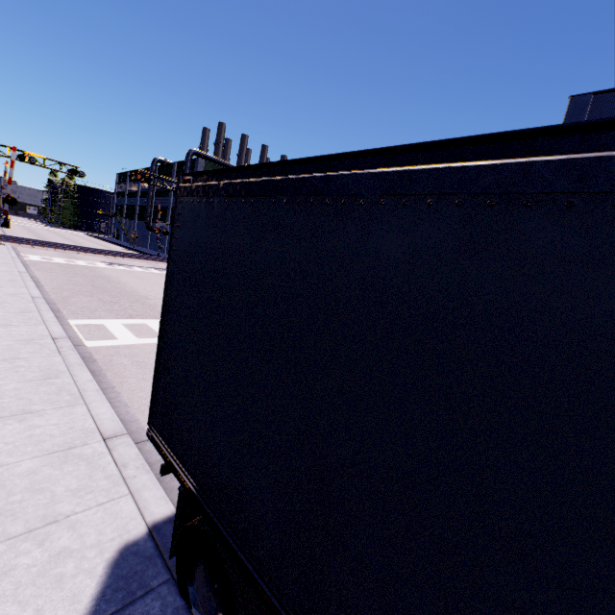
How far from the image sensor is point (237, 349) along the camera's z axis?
232 centimetres

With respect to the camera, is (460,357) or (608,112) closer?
(460,357)

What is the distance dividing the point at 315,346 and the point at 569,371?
44.3 inches

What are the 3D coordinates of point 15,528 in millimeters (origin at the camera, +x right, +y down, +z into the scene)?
(-2969, 2245, 3131)

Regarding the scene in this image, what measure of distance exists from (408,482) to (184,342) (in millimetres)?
2289

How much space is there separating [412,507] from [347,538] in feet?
1.54

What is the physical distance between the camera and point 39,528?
3.18m

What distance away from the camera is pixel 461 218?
4.14 ft

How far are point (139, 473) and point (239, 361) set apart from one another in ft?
10.1

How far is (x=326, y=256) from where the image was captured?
1749 millimetres

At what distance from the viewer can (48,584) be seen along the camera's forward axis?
8.88 feet

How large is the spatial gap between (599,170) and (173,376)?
3.28 meters

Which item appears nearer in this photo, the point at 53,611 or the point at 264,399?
the point at 264,399

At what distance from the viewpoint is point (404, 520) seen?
1.40m

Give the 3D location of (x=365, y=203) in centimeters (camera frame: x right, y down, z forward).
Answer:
(30, -54, 158)

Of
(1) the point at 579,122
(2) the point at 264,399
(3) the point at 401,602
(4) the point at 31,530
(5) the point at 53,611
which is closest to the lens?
(1) the point at 579,122

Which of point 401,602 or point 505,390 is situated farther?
point 401,602

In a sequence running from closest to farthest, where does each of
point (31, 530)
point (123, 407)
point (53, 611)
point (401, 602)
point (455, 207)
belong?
point (455, 207), point (401, 602), point (53, 611), point (31, 530), point (123, 407)

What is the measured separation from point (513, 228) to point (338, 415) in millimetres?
1183

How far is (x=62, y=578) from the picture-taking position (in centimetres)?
277

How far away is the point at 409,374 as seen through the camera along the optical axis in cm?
140

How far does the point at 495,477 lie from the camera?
1157mm

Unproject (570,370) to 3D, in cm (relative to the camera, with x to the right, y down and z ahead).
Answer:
(87, 21, 102)
